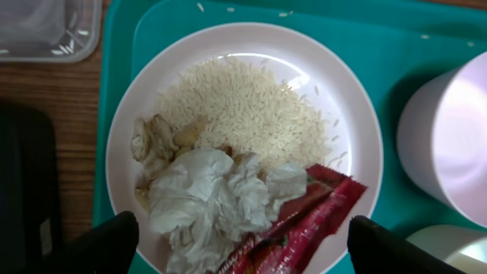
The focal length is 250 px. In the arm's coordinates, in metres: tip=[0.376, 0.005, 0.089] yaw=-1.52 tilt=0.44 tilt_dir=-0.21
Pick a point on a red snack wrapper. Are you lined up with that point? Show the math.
Red snack wrapper: at (276, 251)
Going straight down, the gripper lands at: (234, 199)
Offset right in the image ≈ 0.026 m
Offset up in the image ≈ -0.036 m
Image right, in the arm's axes = (cos(yaw), sin(yaw)) = (cos(-1.52), sin(-1.52)) = (0.051, -0.999)
Image up, in the arm's axes = (-sin(yaw), cos(yaw)) = (0.999, 0.051)
Move = offset right × image right + offset up × image up = 0.026 × (0.051, -0.999) + (-0.036) × (0.999, 0.051) = (-0.035, -0.028) m
Target = tip + move = (0.376, 0.005) + (-0.035, -0.028) = (0.341, -0.023) m
Distance to move = √((-0.035)² + (-0.028)²) = 0.045 m
Lined up (within 0.02 m)? 0.045 ≥ 0.02, so no
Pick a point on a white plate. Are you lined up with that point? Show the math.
White plate: at (303, 62)
Going straight down, the gripper lands at: (234, 199)
Offset right in the image ≈ 0.050 m
Offset up in the image ≈ 0.085 m
Image right, in the arm's axes = (cos(yaw), sin(yaw)) = (cos(-1.52), sin(-1.52)) = (0.051, -0.999)
Image up, in the arm's axes = (-sin(yaw), cos(yaw)) = (0.999, 0.051)
Move = offset right × image right + offset up × image up = 0.050 × (0.051, -0.999) + 0.085 × (0.999, 0.051) = (0.087, -0.046) m
Target = tip + move = (0.376, 0.005) + (0.087, -0.046) = (0.463, -0.041) m
Distance to move = √(0.087² + (-0.046)²) = 0.098 m
Lined up (within 0.02 m)? 0.098 ≥ 0.02, so no
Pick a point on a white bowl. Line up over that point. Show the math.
White bowl: at (459, 144)
Going straight down, the gripper lands at: (234, 199)
Offset right in the image ≈ 0.189 m
Offset up in the image ≈ 0.026 m
Image right, in the arm's axes = (cos(yaw), sin(yaw)) = (cos(-1.52), sin(-1.52)) = (0.051, -0.999)
Image up, in the arm's axes = (-sin(yaw), cos(yaw)) = (0.999, 0.051)
Move = offset right × image right + offset up × image up = 0.189 × (0.051, -0.999) + 0.026 × (0.999, 0.051) = (0.036, -0.187) m
Target = tip + move = (0.376, 0.005) + (0.036, -0.187) = (0.412, -0.182) m
Distance to move = √(0.036² + (-0.187)²) = 0.190 m
Already lined up (within 0.02 m)? 0.190 ≥ 0.02, so no
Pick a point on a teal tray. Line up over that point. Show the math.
Teal tray: at (373, 30)
Going straight down, the gripper lands at: (234, 199)
Offset right in the image ≈ 0.112 m
Offset up in the image ≈ 0.115 m
Image right, in the arm's axes = (cos(yaw), sin(yaw)) = (cos(-1.52), sin(-1.52)) = (0.051, -0.999)
Image up, in the arm's axes = (-sin(yaw), cos(yaw)) = (0.999, 0.051)
Move = offset right × image right + offset up × image up = 0.112 × (0.051, -0.999) + 0.115 × (0.999, 0.051) = (0.121, -0.106) m
Target = tip + move = (0.376, 0.005) + (0.121, -0.106) = (0.497, -0.101) m
Distance to move = √(0.121² + (-0.106)²) = 0.161 m
Already lined up (within 0.02 m)? 0.161 ≥ 0.02, so no
